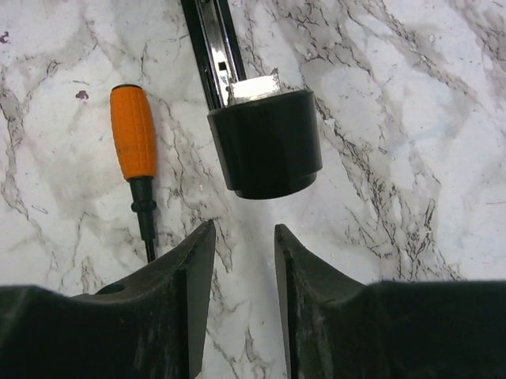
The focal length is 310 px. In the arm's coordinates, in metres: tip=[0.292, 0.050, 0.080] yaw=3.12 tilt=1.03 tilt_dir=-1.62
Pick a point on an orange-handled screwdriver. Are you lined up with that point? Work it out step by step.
Orange-handled screwdriver: at (130, 112)
Spot straight below the gripper: (244, 235)
Gap right in the picture ≈ -0.074 m
Gap up in the picture ≈ 0.081 m
Picture right, in the arm's axes = (cos(yaw), sin(yaw)) = (cos(3.12), sin(3.12)) = (-1.000, 0.022)
Picture up, in the arm's axes = (-sin(yaw), cos(yaw)) = (-0.022, -1.000)
Move = gap right × picture right + gap up × picture up = -0.074 × (-1.000, 0.022) + 0.081 × (-0.022, -1.000) = (0.072, -0.083) m
New position = tip + move = (0.292, 0.050) + (0.072, -0.083) = (0.364, -0.033) m
Length of the move = √(0.072² + (-0.083)²) = 0.110 m
Lined up (within 0.02 m)? 0.110 ≥ 0.02, so no
